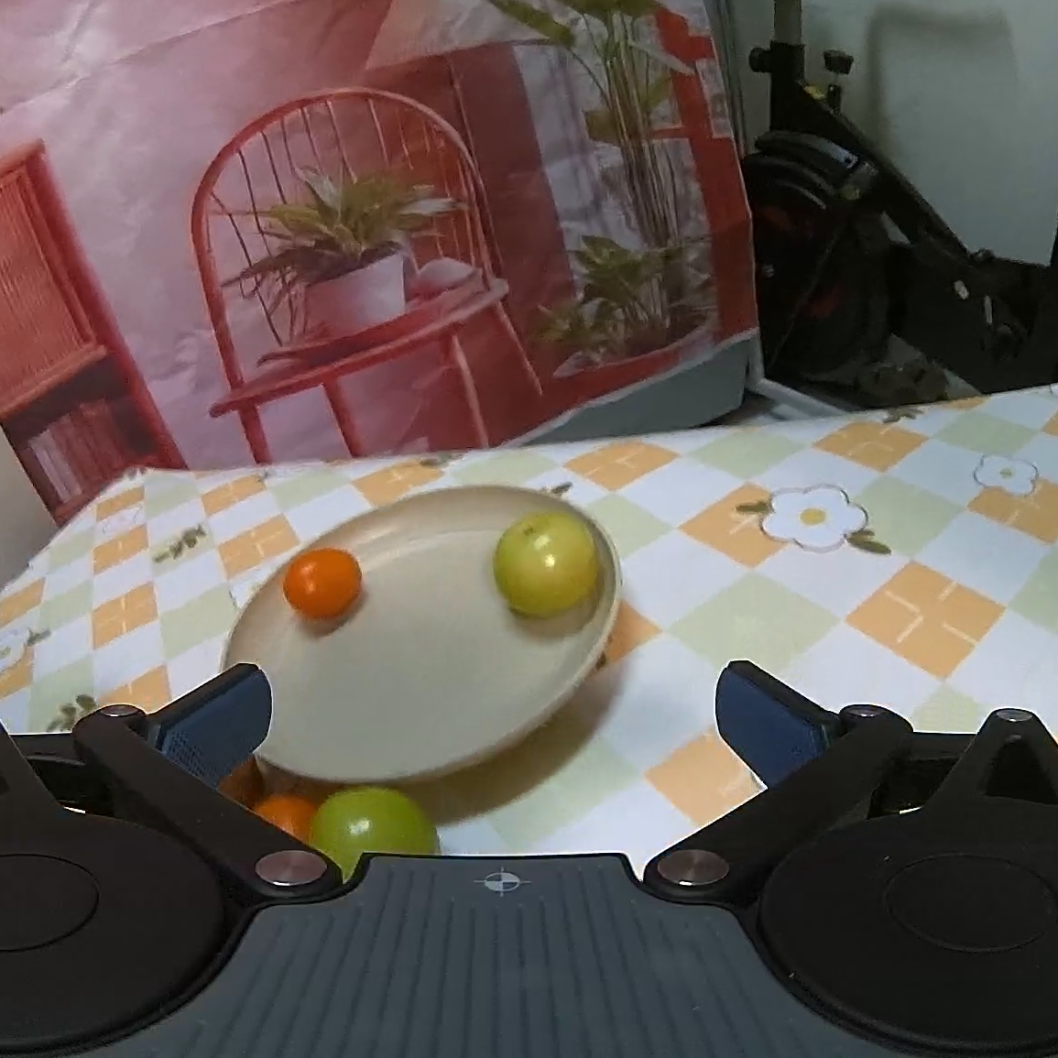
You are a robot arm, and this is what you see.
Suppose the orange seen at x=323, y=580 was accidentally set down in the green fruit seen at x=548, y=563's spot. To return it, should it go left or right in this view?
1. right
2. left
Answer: 2. left
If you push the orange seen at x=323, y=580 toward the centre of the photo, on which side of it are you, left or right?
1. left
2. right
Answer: 1. left
